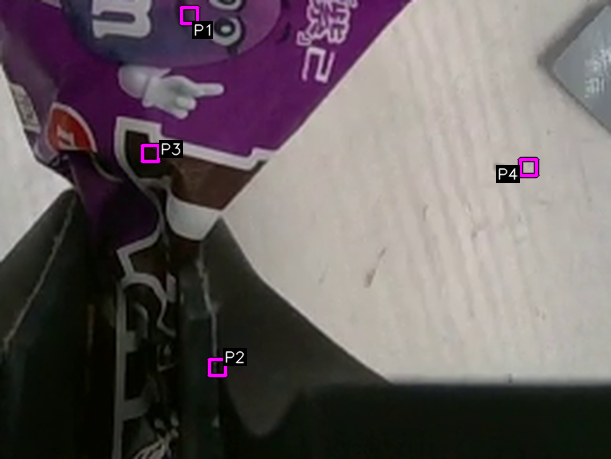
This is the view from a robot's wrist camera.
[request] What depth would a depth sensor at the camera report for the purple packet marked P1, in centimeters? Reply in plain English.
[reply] Estimated at 11.0 centimetres.
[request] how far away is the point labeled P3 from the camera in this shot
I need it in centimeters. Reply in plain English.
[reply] Its depth is about 11.4 centimetres.
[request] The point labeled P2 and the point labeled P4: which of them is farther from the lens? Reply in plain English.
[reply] Looks like the point labeled P4.
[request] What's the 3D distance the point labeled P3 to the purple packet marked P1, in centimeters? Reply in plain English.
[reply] Around 1.8 centimetres, point to point.
